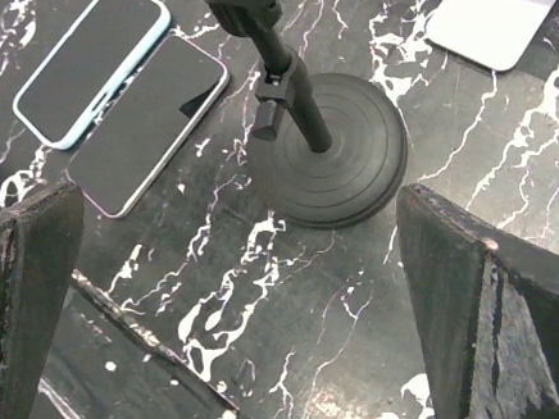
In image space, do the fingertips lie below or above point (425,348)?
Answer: above
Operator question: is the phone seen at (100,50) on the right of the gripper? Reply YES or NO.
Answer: NO
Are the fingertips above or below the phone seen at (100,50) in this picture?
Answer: below
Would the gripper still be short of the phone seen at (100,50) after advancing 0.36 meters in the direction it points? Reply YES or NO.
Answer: NO
